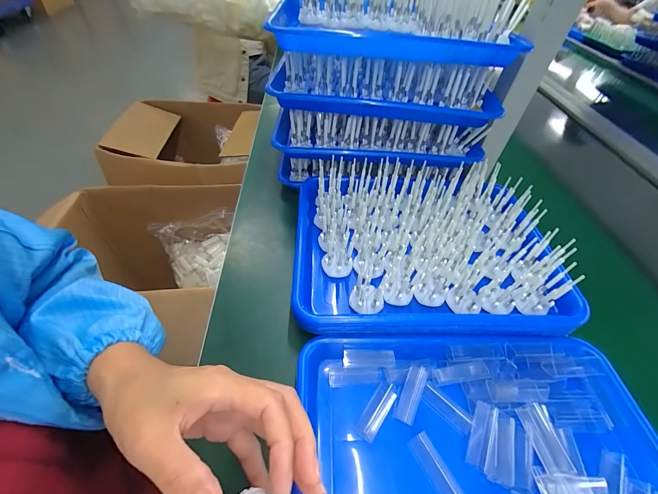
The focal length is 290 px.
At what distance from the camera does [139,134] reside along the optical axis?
1.181m

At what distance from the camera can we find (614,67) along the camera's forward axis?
1119 mm

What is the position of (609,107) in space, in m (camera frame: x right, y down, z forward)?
(1.100, -0.545, 1.144)

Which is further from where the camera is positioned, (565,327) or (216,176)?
(216,176)

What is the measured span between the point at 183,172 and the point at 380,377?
85.8cm

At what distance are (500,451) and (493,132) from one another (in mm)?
434

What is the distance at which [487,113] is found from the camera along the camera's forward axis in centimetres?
38.7

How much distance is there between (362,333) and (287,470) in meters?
0.167

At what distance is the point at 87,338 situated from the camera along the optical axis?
22.8 centimetres

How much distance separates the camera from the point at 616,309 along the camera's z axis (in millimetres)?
1357

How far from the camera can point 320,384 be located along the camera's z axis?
30.1cm

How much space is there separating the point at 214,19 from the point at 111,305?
35.51 inches

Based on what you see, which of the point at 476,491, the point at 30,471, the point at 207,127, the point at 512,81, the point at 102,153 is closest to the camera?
the point at 30,471

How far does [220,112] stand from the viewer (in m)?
1.111

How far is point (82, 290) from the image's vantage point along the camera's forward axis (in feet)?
0.826

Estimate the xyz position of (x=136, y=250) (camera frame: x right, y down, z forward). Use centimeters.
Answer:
(-61.2, 1.1, 92.7)

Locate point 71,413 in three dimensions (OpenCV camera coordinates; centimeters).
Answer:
(-17.8, 11.5, 20.3)

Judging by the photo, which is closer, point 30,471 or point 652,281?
point 30,471

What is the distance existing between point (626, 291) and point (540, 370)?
151.5 cm

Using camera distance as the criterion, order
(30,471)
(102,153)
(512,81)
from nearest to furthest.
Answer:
(30,471)
(512,81)
(102,153)

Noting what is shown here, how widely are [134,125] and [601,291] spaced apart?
2.242 metres

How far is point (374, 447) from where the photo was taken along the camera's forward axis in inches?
10.87

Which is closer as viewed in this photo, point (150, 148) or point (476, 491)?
point (476, 491)
